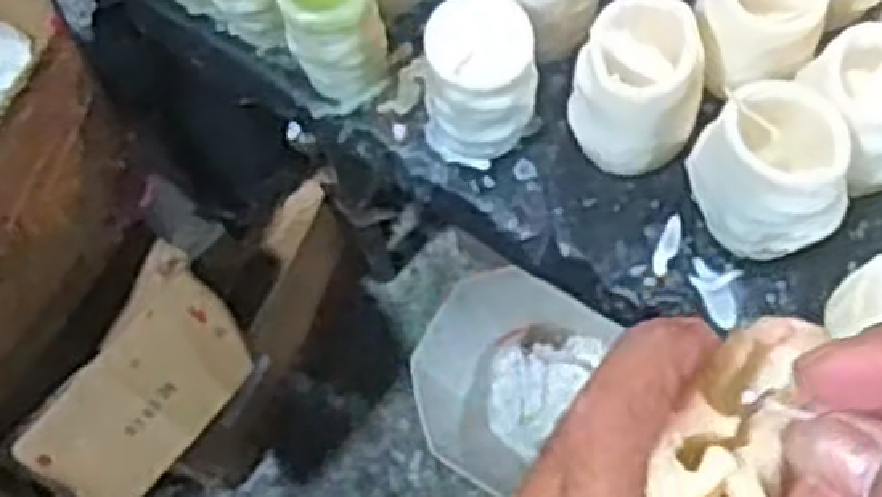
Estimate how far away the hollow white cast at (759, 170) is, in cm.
68.9
